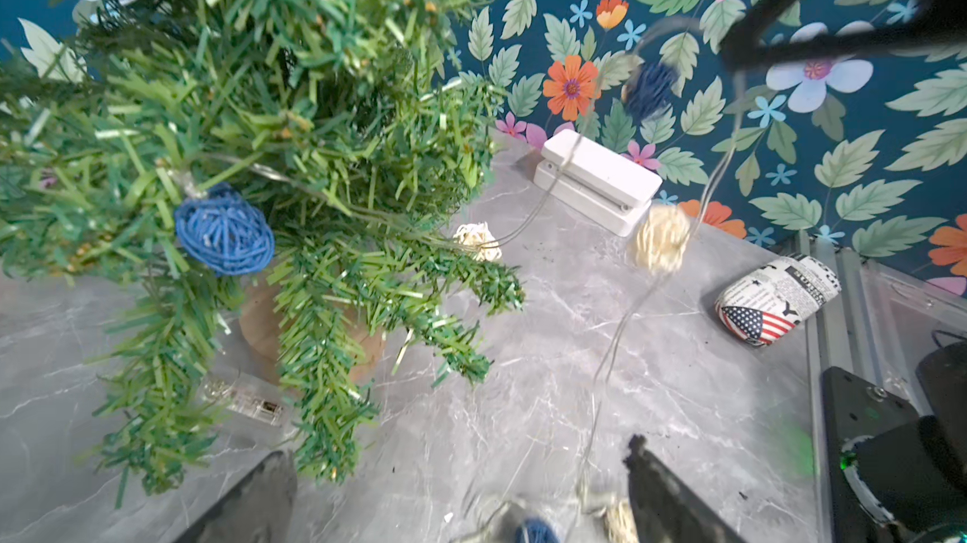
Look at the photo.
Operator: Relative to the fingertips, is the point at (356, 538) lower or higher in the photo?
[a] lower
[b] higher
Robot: a
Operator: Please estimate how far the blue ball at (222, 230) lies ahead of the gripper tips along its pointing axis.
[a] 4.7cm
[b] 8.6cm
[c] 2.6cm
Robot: a
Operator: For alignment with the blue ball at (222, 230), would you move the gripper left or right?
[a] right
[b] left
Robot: b
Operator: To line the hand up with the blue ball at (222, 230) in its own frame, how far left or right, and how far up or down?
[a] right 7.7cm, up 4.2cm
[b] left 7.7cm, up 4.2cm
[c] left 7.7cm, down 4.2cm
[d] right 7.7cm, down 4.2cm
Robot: b
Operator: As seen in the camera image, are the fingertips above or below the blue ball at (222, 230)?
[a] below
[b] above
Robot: a
